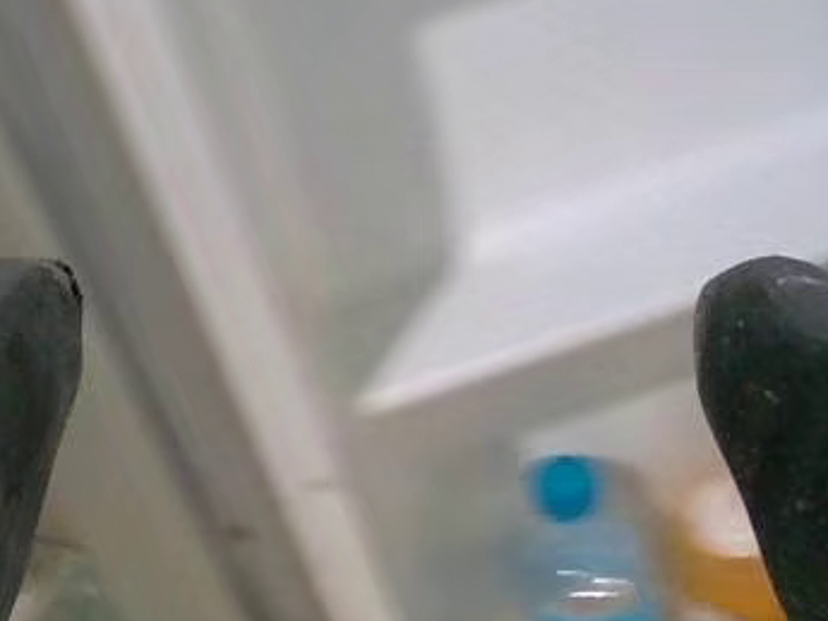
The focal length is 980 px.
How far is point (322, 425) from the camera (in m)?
0.350
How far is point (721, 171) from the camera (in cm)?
39.1
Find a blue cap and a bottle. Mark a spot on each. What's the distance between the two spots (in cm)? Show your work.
Blue cap: pixel (562, 483), depth ≈ 45.4 cm
Bottle: pixel (596, 598), depth ≈ 46.0 cm
Offset across the image ≈ 5.8 cm
Depth offset = 46.0 - 45.4 = 0.6 cm
Total distance = √(offset across the image² + depth offset²) = √(5.8² + 0.6²) = 5.8 cm
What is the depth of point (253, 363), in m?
0.334
